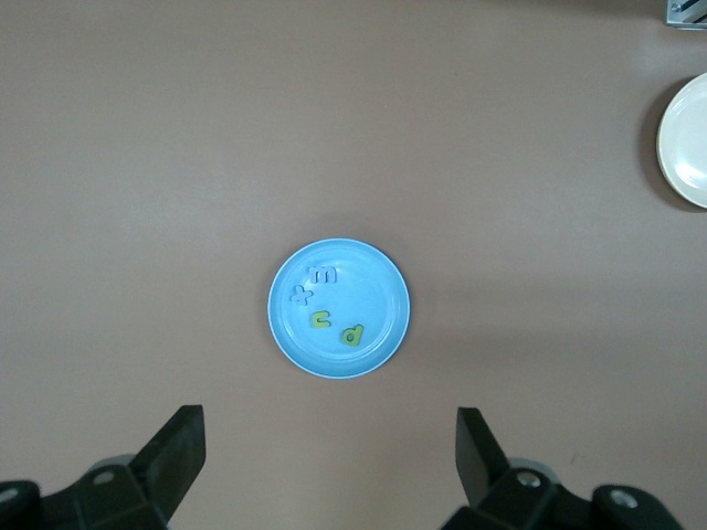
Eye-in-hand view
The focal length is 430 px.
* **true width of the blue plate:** 19.8 cm
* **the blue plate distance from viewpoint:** 62.2 cm
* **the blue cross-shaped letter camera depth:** 62.0 cm
